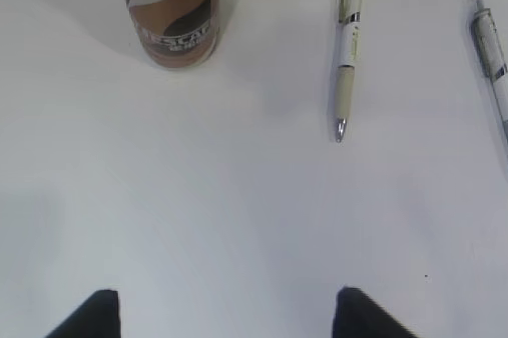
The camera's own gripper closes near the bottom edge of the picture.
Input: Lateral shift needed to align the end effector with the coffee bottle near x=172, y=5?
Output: 28 mm left.
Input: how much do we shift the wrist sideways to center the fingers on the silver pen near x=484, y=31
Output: 193 mm right, approximately.
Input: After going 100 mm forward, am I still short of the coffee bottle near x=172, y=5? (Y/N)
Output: Y
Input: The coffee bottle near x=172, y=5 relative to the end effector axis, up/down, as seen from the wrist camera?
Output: Moving 73 mm up aligns it.
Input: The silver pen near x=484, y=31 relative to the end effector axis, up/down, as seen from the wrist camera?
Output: Around 54 mm up, I think.
